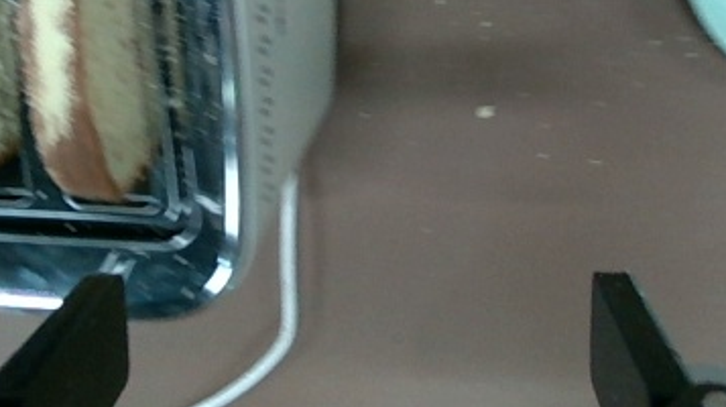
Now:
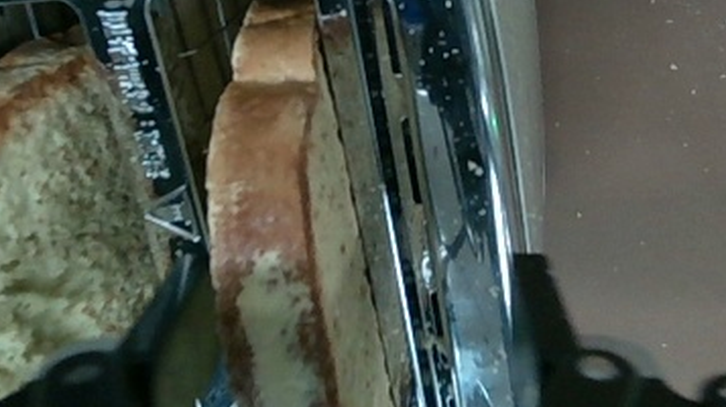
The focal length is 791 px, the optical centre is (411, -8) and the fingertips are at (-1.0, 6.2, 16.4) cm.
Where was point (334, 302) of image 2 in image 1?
[93, 19]
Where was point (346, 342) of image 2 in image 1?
[99, 49]
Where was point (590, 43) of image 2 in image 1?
out of view
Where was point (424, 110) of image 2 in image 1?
out of view
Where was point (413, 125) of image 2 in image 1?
out of view
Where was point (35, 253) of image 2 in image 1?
out of view
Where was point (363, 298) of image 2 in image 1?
[126, 48]
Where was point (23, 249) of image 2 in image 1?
out of view
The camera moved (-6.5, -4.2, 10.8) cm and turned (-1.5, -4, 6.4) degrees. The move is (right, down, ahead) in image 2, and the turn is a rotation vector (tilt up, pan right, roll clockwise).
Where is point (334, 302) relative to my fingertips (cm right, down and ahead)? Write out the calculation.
In image 1: (93, 19)
Lens distortion: small
With the camera's turn undone = (93, 19) rotated by (1.5, 4, -6.4) degrees = (159, 29)
Disparity in y = 29 - 302 = -273 px
Pixels from centre = 29 - (-8) = 37 px
Depth = (focal length · move down - pixels from centre · move ahead) / disparity = (791 · (-4.2) - 37 · 10.8) / (-273) = (-3322.2 - 399.6) / (-273) = -3721.8 / (-273) = 13.6 cm
Right of the camera = (x - centre x) · depth / focal length = (334 - 411) · 13.6 / 791 = -1.3 cm
Down from the camera = (y - centre y) · depth / focal length = (302 - (-8)) · 13.6 / 791 = 5.3 cm
From the fingertips = (right, down, depth) - fingertips = (-1.3, 5.3, 13.6) - (-1.0, 6.2, 16.4) = (-0.3, -0.9, -2.8) cm
Between the fingers? maybe
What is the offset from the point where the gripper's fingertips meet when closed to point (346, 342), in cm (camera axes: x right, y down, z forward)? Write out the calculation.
In image 1: (99, 49)
Lens distortion: small
With the camera's turn undone = (99, 49) rotated by (1.5, 4, -6.4) degrees = (169, 58)
Disparity in y = 58 - 342 = -284 px
Pixels from centre = 58 - (-8) = 66 px
Depth = (focal length · move down - pixels from centre · move ahead) / disparity = (791 · (-4.2) - 66 · 10.8) / (-284) = (-3322.2 - 712.8) / (-284) = -4035 / (-284) = 14.2 cm
Right of the camera = (x - centre x) · depth / focal length = (346 - 411) · 14.2 / 791 = -1.2 cm
Down from the camera = (y - centre y) · depth / focal length = (342 - (-8)) · 14.2 / 791 = 6.3 cm
From the fingertips = (right, down, depth) - fingertips = (-1.2, 6.3, 14.2) - (-1.0, 6.2, 16.4) = (-0.2, 0.1, -2.2) cm
Between the fingers? yes
